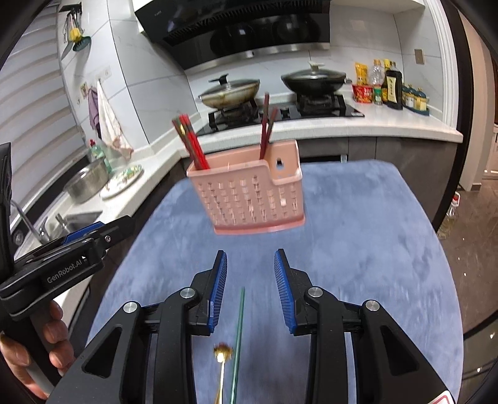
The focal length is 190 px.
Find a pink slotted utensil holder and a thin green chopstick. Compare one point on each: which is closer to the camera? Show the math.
Pink slotted utensil holder: pixel (252, 199), depth ≈ 32.3 cm
Thin green chopstick: pixel (239, 336), depth ≈ 22.8 cm
Comparison: 22.8 < 32.3
Answer: thin green chopstick
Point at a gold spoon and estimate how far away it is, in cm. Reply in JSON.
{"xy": [223, 351], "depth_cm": 20.4}
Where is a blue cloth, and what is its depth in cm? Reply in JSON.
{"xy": [358, 249], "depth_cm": 28.6}
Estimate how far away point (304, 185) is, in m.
0.45
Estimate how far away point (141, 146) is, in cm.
76.0
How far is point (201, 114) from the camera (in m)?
1.19
